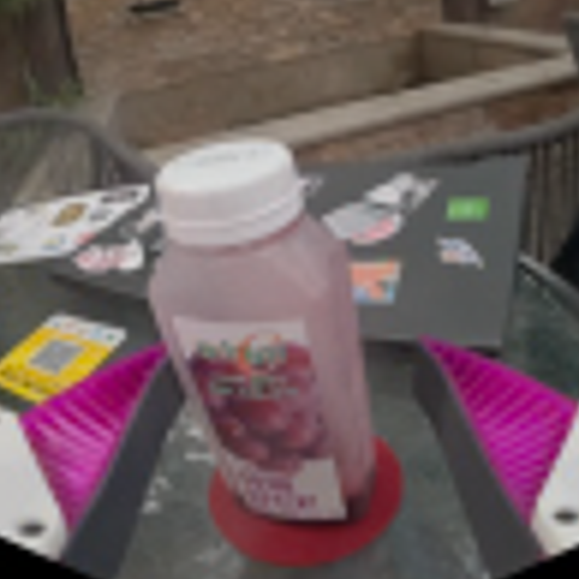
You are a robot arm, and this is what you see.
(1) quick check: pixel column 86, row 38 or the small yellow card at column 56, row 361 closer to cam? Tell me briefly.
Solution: The small yellow card at column 56, row 361, it seems.
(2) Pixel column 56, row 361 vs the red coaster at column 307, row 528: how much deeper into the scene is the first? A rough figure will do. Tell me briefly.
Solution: Close to 133 mm.
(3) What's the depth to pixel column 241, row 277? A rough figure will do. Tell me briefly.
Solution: It's roughly 135 mm from the lens.
